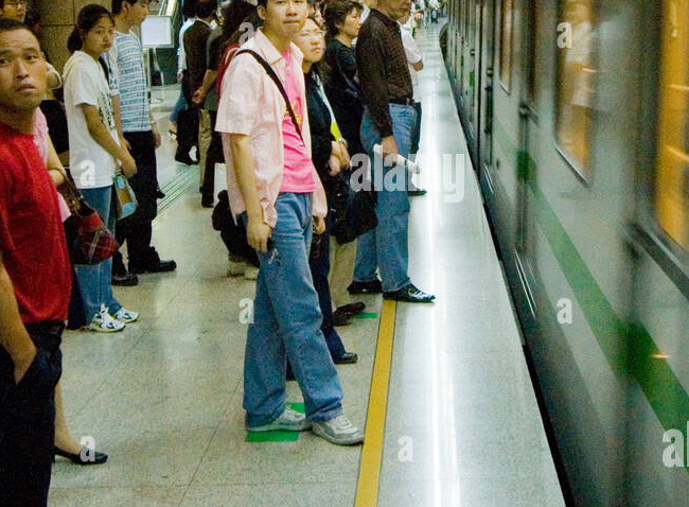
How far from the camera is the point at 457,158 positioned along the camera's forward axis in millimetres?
14435

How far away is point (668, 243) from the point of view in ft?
10.4

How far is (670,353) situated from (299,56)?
8.07ft

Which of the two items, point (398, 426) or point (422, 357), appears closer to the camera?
point (398, 426)

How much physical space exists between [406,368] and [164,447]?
148 centimetres

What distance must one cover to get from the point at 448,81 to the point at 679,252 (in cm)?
2266

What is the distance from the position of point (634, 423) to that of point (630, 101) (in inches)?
39.8

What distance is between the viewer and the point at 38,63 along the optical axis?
335cm

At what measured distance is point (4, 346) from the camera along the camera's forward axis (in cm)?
320

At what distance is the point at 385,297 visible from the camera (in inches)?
289

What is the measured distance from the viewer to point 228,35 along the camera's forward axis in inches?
280

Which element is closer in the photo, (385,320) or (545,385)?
(545,385)

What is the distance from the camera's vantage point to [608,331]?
402 centimetres

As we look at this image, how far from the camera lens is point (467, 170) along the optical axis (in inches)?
537

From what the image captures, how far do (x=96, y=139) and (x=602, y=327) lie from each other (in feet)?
10.1

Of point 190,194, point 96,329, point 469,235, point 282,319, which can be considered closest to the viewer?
point 282,319

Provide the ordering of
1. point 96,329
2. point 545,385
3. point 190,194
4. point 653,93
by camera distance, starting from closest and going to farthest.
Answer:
point 653,93 < point 545,385 < point 96,329 < point 190,194

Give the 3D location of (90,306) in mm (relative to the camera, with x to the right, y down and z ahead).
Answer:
(-1423, 293, 6628)

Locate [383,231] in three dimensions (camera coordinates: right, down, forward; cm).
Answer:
(24, -13, 716)

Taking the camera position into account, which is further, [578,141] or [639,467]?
[578,141]

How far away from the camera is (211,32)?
361 inches

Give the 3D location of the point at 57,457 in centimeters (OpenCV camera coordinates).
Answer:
(-119, 85, 494)

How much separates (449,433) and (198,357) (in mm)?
1722
